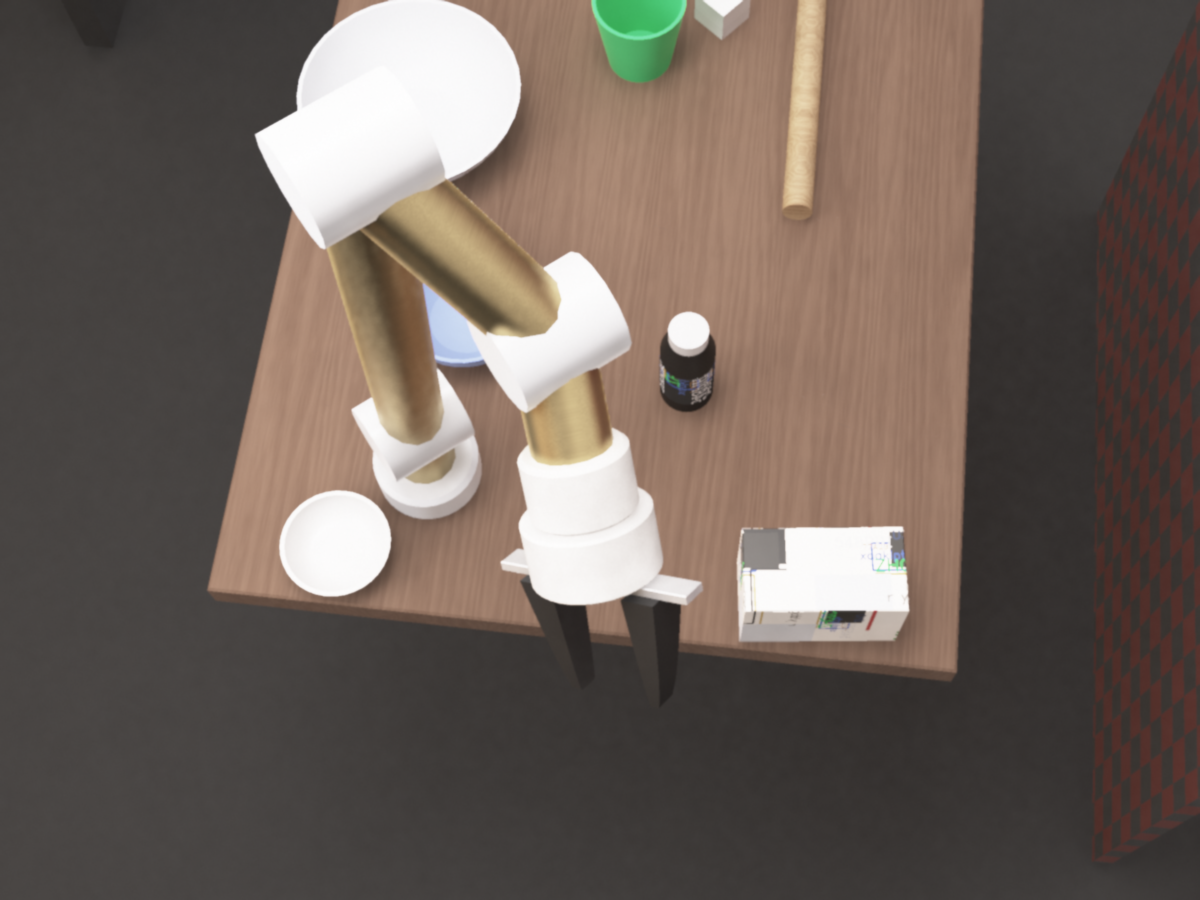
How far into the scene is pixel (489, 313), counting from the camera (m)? 0.84 meters from the camera.
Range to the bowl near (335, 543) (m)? Its depth is about 1.26 meters.
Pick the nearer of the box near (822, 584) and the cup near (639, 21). Going with the box.
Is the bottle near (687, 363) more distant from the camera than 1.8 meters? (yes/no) no
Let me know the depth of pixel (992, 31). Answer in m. About 2.23 meters from the camera.
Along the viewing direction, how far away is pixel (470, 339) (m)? Roughly 1.32 meters.
